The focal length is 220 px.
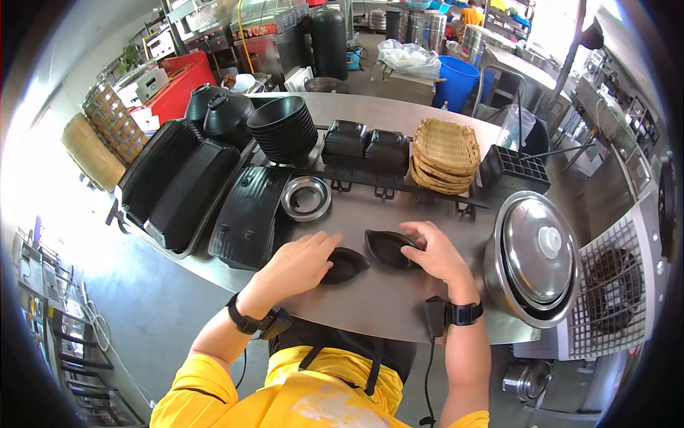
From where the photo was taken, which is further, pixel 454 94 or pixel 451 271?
pixel 454 94

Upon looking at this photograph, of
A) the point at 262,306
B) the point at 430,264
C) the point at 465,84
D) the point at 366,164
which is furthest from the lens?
the point at 465,84

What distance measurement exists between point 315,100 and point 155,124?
1621 millimetres

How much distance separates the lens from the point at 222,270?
16.47 inches

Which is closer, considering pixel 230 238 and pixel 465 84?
pixel 230 238

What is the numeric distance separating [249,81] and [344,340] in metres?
1.904

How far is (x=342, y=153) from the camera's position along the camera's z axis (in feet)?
1.611

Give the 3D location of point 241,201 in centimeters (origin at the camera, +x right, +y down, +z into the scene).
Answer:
(-19.5, -1.3, 39.8)

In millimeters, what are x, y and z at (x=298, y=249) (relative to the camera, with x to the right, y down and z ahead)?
(-65, 62, 325)

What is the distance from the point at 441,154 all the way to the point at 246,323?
48.7cm

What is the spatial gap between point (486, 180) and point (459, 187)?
0.116m

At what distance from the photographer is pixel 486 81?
1.331 m

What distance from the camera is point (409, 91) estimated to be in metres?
1.622

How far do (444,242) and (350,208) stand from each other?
8.57 inches

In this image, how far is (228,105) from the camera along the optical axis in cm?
48.6

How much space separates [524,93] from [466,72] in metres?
0.700

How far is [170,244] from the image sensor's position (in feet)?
1.174

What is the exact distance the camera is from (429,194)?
1.527 ft

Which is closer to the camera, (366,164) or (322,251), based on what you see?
(322,251)

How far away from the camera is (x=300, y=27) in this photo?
163.0cm

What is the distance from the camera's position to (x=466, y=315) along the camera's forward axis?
272mm

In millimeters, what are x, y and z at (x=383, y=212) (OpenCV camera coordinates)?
(94, 11, 480)

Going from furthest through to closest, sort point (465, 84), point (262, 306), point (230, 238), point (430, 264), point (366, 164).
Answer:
point (465, 84) → point (366, 164) → point (230, 238) → point (430, 264) → point (262, 306)
